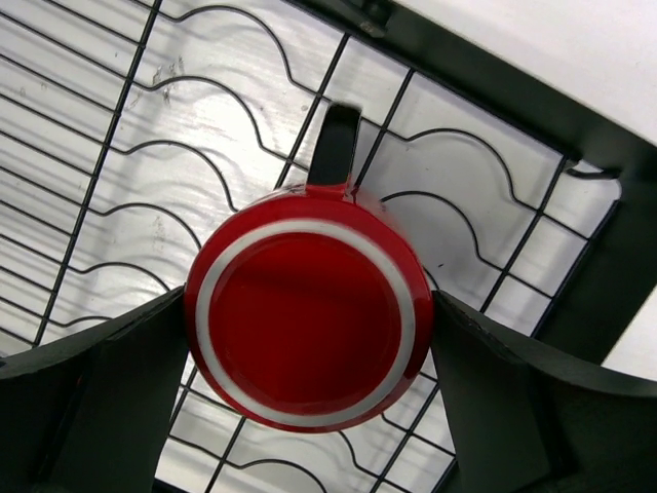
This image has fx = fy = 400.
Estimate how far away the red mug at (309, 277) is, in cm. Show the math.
True size ≈ 7.3 cm
Edge pixels: (187, 327), (404, 240)
Apparent size = sqrt((404 - 187)^2 + (327 - 240)^2) = 234 px
Depth = focal length * true size / apparent size = 400 * 7.3 / 234 = 12.5 cm
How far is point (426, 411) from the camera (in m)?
0.235
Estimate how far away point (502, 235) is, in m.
0.223
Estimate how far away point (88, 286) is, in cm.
23.1
